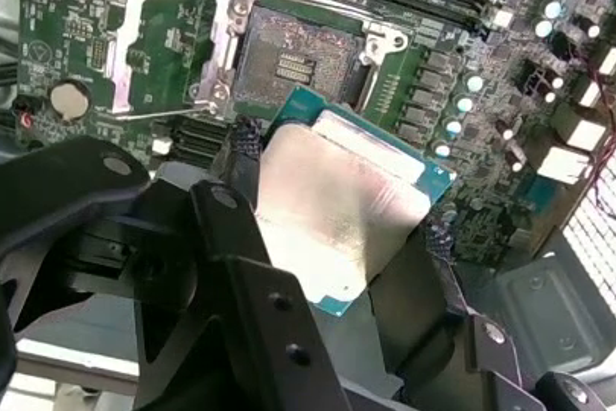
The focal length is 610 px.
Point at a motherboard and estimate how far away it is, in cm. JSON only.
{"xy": [435, 6], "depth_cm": 29.7}
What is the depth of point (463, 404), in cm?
10.0
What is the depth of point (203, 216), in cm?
10.2
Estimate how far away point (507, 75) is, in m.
0.318
